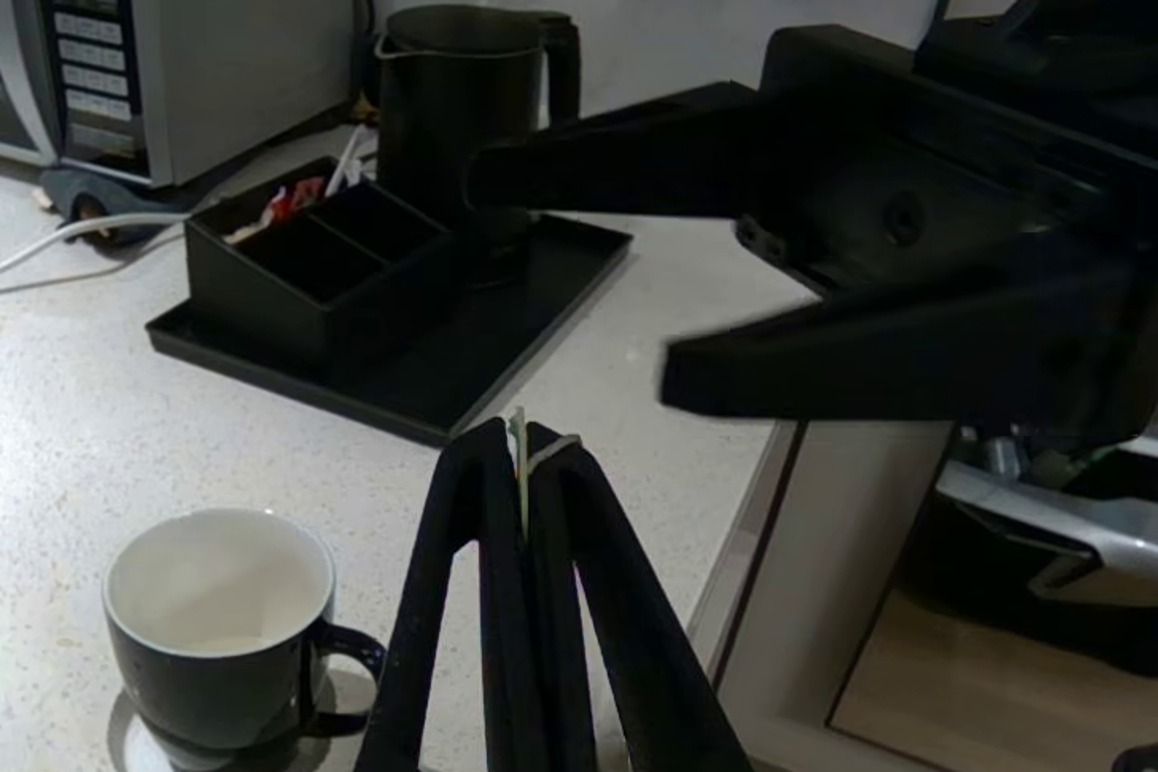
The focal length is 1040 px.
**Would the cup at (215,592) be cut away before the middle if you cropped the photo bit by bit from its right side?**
no

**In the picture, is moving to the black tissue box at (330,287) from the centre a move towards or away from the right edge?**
away from

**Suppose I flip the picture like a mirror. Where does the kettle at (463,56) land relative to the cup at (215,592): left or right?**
left

